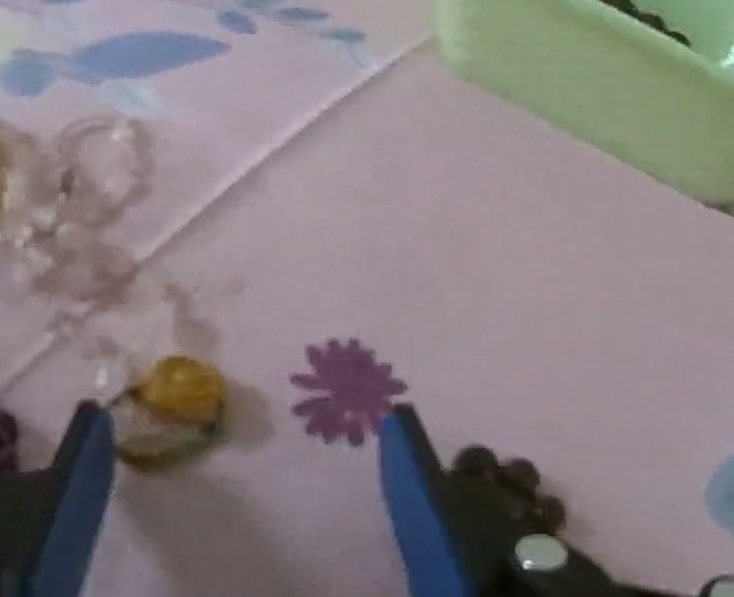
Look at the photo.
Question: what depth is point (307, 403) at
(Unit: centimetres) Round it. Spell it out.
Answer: fourteen centimetres

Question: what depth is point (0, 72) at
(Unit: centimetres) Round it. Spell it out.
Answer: nineteen centimetres

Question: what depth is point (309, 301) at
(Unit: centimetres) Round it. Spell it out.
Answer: sixteen centimetres

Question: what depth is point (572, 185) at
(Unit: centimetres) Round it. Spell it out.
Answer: twenty-two centimetres

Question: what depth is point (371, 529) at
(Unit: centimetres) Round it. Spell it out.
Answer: thirteen centimetres

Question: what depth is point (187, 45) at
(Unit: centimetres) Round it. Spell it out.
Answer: twenty-two centimetres

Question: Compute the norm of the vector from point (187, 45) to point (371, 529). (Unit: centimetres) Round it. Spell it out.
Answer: seventeen centimetres

